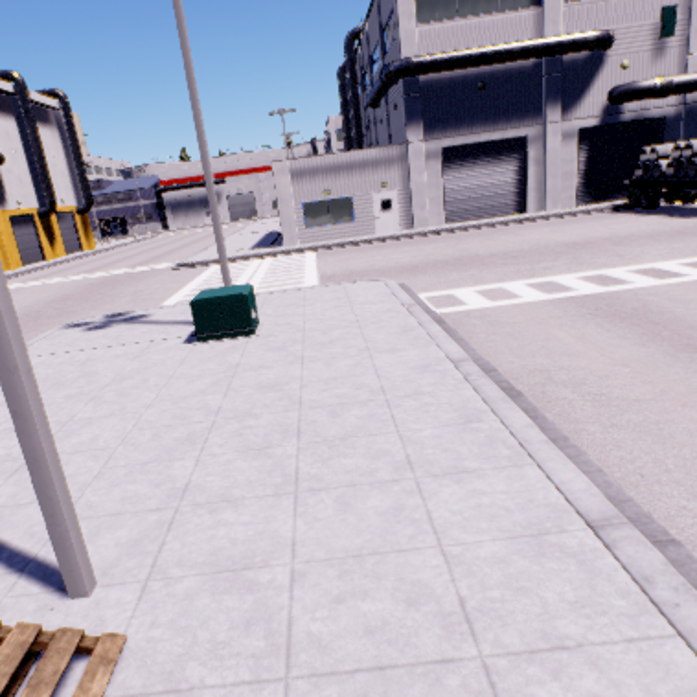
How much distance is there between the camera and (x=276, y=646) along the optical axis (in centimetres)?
390

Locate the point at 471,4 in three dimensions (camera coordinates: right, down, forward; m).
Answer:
(6.64, -18.71, 34.53)

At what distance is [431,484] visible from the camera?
589 cm

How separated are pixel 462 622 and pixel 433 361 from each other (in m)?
6.26

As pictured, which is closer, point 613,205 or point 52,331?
point 52,331

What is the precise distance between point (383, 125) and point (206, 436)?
4285 cm

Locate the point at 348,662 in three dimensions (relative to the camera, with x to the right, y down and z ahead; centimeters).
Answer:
(-1, 207, 370)

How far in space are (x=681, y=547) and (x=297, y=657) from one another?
3.28m

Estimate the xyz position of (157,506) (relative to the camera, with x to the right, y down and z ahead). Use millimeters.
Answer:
(-2041, 1698, 6026)

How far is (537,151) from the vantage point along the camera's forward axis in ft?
120

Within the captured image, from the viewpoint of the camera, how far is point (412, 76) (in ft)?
113

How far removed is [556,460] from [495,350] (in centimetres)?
520

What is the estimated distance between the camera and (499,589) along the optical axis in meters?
4.27

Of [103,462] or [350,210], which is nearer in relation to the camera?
[103,462]

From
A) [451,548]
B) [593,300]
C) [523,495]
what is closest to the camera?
[451,548]

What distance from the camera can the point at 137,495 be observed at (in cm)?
632

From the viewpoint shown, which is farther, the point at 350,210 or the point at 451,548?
the point at 350,210

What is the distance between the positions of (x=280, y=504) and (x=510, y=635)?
8.77 ft

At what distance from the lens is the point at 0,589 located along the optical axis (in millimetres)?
4874

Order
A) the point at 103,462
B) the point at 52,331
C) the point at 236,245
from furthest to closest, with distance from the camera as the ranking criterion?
the point at 236,245 > the point at 52,331 > the point at 103,462

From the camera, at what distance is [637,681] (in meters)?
3.38

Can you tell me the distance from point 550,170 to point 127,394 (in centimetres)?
3274

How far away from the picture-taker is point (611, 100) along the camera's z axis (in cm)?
3586
